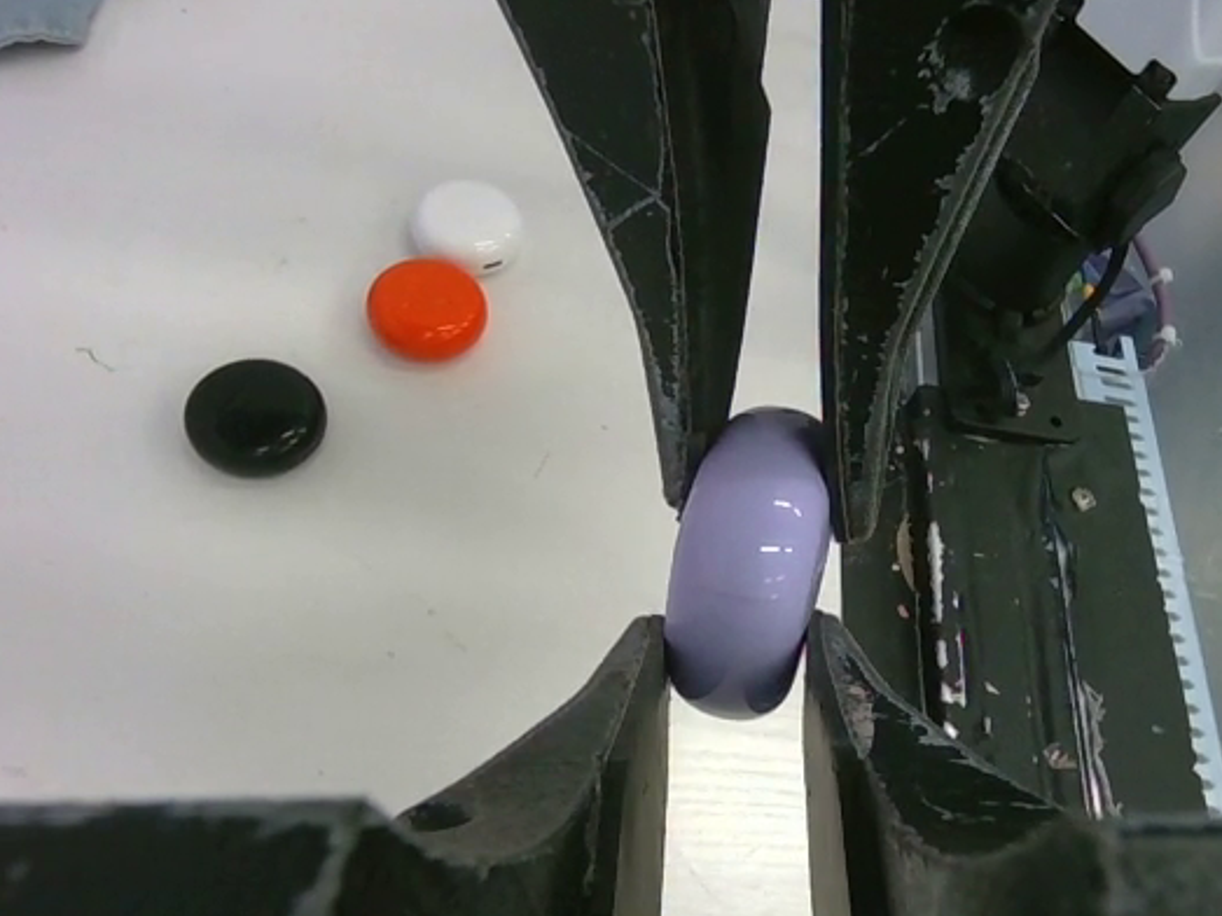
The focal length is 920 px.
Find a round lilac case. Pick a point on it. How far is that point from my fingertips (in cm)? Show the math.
Where the fingertips would meet: at (735, 632), depth ≈ 14.9 cm
Round lilac case: at (753, 526), depth ≈ 12.2 cm
Forward = object depth - fingertip depth = 12.2 - 14.9 = -2.7 cm
Right of the fingertips ≈ 0.3 cm
Down from the fingertips ≈ -1.8 cm
Total distance = √(forward² + right² + down²) = √((-2.7)² + 0.3² + (-1.8)²) = 3.3 cm
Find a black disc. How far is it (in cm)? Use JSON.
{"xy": [255, 412], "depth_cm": 34.1}
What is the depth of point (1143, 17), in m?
0.336
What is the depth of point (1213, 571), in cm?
43.2
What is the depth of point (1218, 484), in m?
0.459
